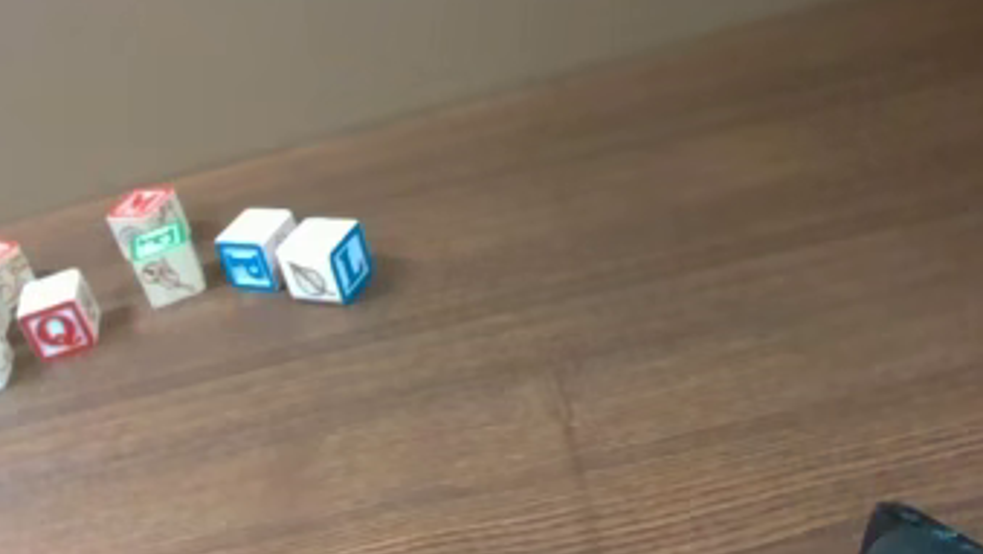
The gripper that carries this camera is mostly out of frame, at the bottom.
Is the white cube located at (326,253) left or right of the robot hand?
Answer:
Left, as far as I can tell.
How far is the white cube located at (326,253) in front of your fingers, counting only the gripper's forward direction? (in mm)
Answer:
Estimated 315 mm.
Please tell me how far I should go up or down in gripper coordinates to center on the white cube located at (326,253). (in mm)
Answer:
It's 131 mm down in the gripper's frame.
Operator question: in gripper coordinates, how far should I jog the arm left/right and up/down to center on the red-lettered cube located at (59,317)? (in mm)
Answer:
You'd move 171 mm left and 172 mm down.
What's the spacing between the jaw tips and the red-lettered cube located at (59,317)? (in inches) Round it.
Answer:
Roughly 16 in.
